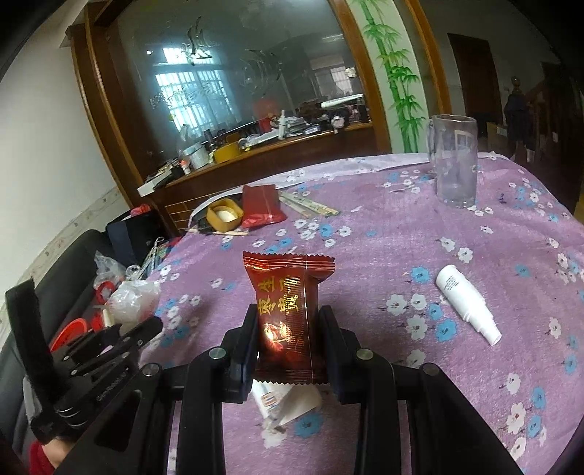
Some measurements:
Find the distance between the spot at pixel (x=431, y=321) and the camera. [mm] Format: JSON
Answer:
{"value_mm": 182}
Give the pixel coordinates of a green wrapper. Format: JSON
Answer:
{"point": null}
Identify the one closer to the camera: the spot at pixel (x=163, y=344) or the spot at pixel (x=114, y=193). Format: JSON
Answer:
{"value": "spot at pixel (x=163, y=344)"}
